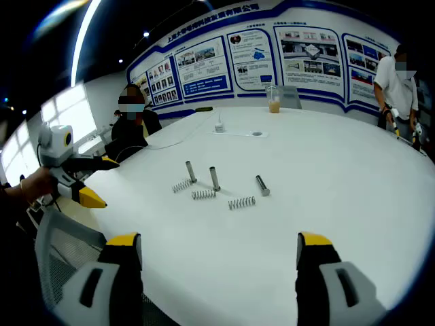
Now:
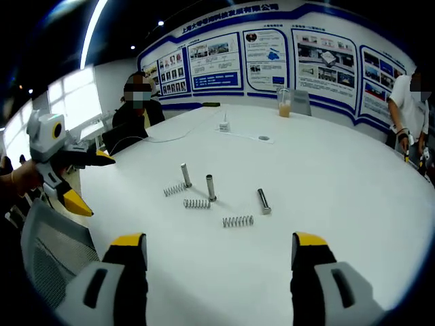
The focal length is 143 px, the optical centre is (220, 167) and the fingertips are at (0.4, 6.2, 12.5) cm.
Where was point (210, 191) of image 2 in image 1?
[214, 181]
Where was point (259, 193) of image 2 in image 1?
[257, 179]
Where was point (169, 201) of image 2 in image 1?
[177, 196]
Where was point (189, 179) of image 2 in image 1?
[194, 175]
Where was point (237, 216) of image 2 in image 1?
[241, 198]
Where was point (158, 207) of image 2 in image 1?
[167, 204]
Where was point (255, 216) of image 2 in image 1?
[256, 197]
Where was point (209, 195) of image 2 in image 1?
[213, 186]
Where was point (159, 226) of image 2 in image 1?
[168, 220]
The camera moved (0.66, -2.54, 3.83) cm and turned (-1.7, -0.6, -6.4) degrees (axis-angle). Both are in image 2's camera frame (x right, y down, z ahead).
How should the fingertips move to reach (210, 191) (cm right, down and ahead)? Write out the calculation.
Match in image 1: (214, 181)
Lens distortion: small
Corrected for the turn = (214, 181) rotated by (1.7, 0.6, 6.4) degrees = (214, 176)
Parallax in y = 176 − 191 = -15 px
Pixels from centre = 176 − 167 = 9 px
Depth = (focal length × move down − pixels from centre × move ahead) / parallax = (143 × (-2.54) − 9 × 3.83) / (-15) = (-363.22 − 34.47) / (-15) = -397.69 / (-15) = 26.5 cm
Right of the camera = (x − centre x) × depth / focal length = (210 − 220) × 26.5 / 143 = -1.9 cm
Down from the camera = (y − centre y) × depth / focal length = (191 − 167) × 26.5 / 143 = 4.4 cm
Offset = (right, down, depth) − fingertips = (-1.9, 4.4, 26.5) − (0.4, 6.2, 12.5) = (-2.3, -1.8, 14.0) cm
Between the fingers? no
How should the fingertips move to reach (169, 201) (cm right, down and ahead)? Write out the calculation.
Match in image 1: (177, 196)
Lens distortion: too large to triangulate
Depth ≈ 28.6 cm
Right of the camera ≈ -10.8 cm
Down from the camera ≈ 7.1 cm
Offset = (right, down, depth) − fingertips = (-10.8, 7.1, 28.6) − (0.4, 6.2, 12.5) = (-11.2, 0.9, 16.1) cm
Between the fingers? no
